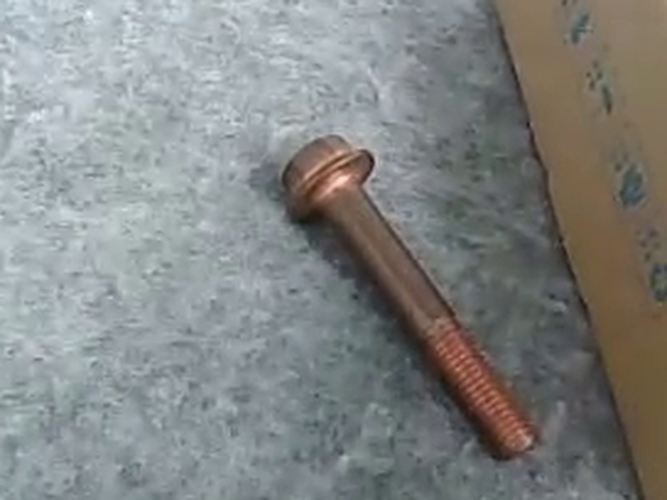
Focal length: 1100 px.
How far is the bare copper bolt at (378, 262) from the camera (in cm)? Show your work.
True span ≈ 7.5 cm
Edges: (307, 144), (488, 445)
Apparent span = √((488 − 307)² + (445 − 144)²) = 351 px
Distance from the camera = focal length × true span / apparent span = 1100 × 7.5 / 351 = 23.5 cm
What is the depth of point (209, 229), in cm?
23.8
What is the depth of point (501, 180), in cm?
26.8
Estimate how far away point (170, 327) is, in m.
0.221
